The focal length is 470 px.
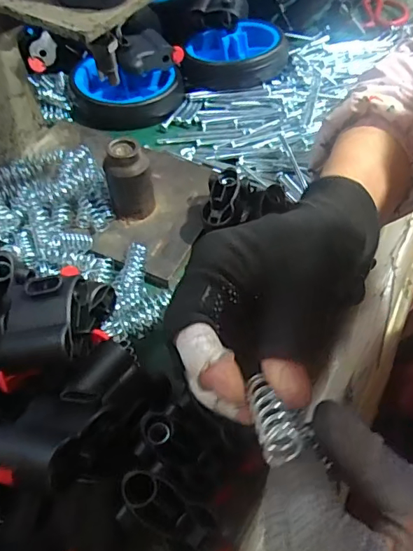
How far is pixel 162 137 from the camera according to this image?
548 mm

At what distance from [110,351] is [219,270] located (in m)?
0.149

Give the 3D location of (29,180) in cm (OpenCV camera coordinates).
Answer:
(-16.3, -9.4, 47.5)

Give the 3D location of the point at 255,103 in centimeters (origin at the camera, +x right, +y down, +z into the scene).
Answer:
(6.5, -20.8, 55.0)

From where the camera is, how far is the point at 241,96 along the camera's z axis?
0.554 meters

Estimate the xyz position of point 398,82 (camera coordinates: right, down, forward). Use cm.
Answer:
(13.6, -13.5, 30.6)

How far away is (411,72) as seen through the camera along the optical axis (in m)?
0.308

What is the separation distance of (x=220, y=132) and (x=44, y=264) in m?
0.249

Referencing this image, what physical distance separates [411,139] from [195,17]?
14.26 inches

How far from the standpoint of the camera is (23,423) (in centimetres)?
28.5

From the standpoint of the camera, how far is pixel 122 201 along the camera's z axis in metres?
0.438

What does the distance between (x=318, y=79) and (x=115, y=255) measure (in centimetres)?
33.5

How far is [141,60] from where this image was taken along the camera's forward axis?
0.528 meters

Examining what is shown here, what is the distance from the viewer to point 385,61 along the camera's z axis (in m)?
0.320

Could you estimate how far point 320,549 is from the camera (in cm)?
16.0

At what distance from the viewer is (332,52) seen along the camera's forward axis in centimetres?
61.4
